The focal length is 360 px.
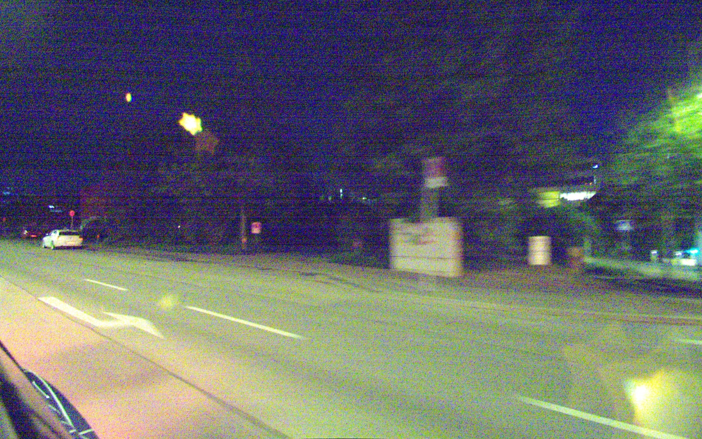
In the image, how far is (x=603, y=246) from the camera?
46205 mm

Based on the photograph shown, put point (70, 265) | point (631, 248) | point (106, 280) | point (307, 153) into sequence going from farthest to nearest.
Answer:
1. point (631, 248)
2. point (307, 153)
3. point (70, 265)
4. point (106, 280)

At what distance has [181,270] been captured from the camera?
13.1 meters

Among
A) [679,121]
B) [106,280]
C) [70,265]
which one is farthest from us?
[70,265]

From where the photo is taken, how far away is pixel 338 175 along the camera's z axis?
1518 cm

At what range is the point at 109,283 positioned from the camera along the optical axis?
9.85m

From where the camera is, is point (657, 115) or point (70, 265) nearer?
point (657, 115)

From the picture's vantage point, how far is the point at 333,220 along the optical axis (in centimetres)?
2708

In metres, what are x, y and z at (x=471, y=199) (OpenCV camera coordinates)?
(3.58, -0.50, 10.33)

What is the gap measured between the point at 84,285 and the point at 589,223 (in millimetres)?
24019

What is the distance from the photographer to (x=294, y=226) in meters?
28.2

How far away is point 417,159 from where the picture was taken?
11.4 meters

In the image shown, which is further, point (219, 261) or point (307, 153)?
point (307, 153)

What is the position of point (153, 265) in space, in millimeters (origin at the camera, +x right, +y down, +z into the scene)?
(-8178, 1931, 15511)

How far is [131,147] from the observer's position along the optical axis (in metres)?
26.7

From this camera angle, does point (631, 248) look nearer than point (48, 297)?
No

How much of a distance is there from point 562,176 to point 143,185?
2737cm

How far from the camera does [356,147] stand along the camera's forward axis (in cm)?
1225

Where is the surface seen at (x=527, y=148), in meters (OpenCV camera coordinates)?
(4.71, -1.75, 9.46)

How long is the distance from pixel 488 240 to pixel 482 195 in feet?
5.12

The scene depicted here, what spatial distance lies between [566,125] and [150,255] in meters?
20.5

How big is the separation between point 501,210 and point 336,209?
2292 centimetres

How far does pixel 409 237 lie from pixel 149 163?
20.3 metres
